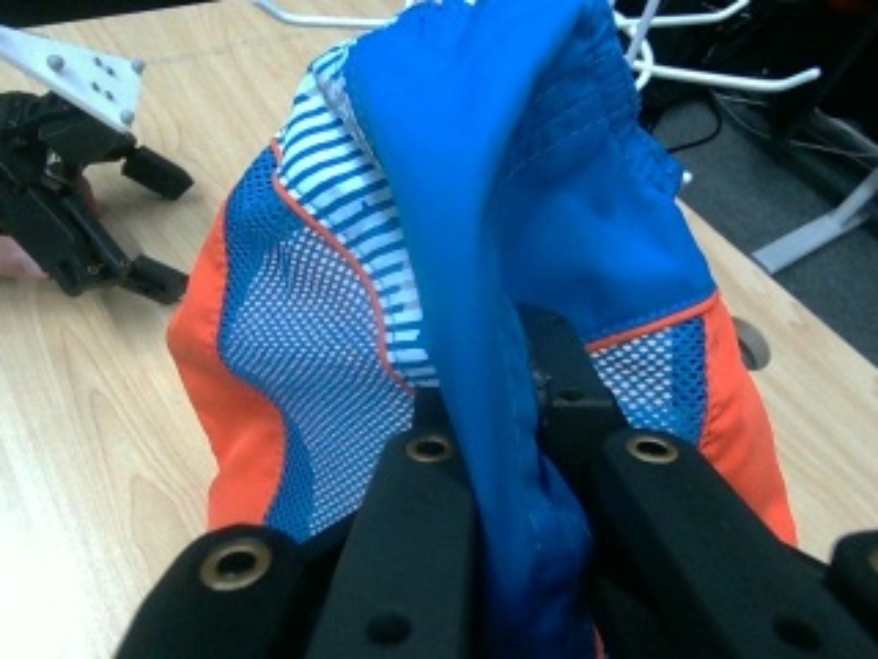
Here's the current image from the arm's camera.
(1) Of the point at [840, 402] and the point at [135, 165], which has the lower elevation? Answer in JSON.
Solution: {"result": "point at [840, 402]"}
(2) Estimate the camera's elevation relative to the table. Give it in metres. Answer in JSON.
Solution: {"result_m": 0.315}
